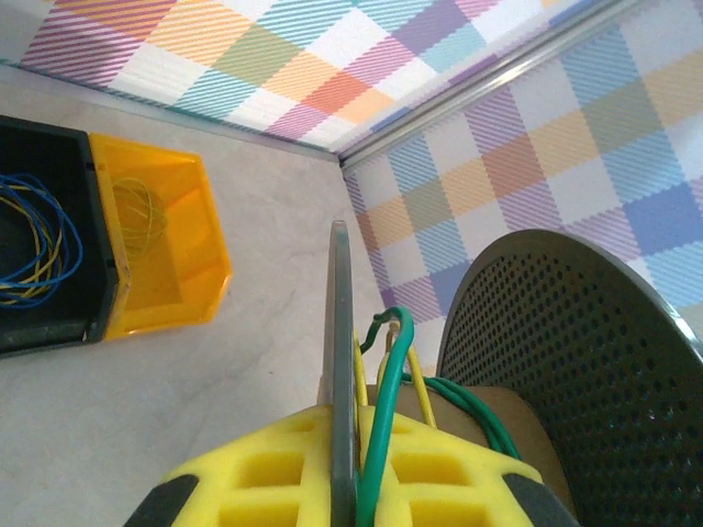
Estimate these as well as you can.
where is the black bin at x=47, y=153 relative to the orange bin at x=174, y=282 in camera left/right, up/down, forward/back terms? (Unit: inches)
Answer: 2.5 inches left, 4.6 inches up and 4.7 inches back
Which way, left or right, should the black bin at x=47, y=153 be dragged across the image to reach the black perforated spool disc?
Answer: Right
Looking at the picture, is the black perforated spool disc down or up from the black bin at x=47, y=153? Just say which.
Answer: Down
